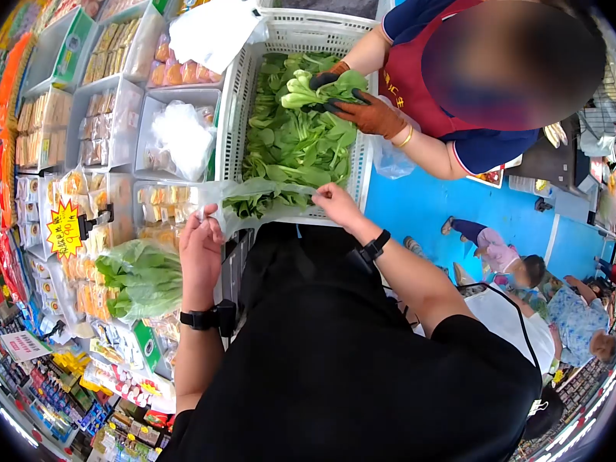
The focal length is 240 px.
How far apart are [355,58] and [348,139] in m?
0.308

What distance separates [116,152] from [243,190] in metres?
0.487

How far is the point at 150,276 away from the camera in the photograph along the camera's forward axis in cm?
56.5

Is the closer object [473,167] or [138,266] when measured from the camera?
[473,167]

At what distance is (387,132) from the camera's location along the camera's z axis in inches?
16.68

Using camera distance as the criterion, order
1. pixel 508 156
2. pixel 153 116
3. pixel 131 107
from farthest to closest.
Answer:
pixel 153 116 > pixel 131 107 > pixel 508 156

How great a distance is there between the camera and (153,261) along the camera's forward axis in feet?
1.902

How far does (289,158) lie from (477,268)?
181.5 cm

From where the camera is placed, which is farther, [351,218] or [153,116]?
[153,116]

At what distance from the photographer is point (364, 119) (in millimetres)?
408

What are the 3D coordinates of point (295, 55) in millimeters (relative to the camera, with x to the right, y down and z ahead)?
(-45, -621, 670)

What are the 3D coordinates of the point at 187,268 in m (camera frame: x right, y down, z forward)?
(-0.197, 0.064, 0.351)

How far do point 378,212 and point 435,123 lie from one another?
1193mm

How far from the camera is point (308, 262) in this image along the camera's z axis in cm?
49.1

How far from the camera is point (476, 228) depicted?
4.556 feet

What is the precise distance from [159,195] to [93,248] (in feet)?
0.972

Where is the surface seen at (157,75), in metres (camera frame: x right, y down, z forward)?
(-0.497, -0.506, 0.532)

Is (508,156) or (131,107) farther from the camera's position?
(131,107)

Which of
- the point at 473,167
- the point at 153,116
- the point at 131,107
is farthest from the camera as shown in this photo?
the point at 153,116

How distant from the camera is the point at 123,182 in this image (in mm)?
574

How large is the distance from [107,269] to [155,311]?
0.743 feet

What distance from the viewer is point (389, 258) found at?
472 mm

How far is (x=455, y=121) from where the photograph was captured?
0.388 metres
